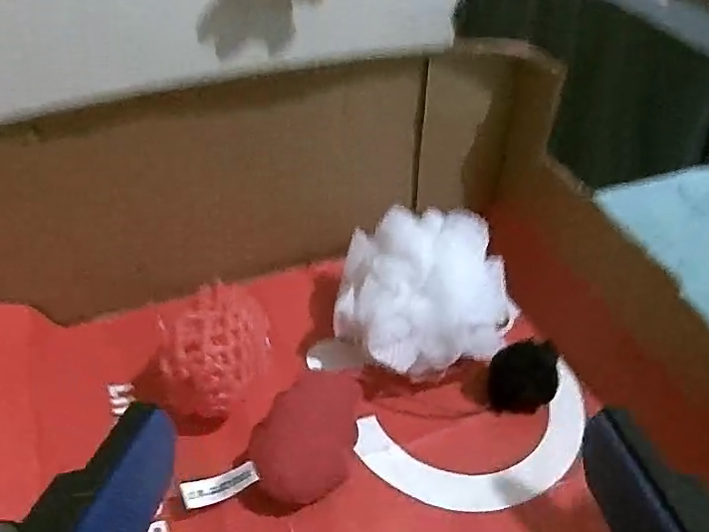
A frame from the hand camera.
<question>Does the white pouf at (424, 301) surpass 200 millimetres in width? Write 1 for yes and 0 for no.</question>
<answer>0</answer>
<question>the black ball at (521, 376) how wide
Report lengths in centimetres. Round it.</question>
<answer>Best guess: 4 centimetres.</answer>
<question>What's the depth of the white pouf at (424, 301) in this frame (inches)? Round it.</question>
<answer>Approximately 12 inches.</answer>
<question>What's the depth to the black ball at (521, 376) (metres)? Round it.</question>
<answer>The depth is 0.30 metres.</answer>
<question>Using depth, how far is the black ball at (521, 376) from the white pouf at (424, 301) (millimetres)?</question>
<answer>About 63 millimetres apart.</answer>
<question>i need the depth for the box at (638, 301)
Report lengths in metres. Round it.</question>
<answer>The depth is 0.32 metres.</answer>
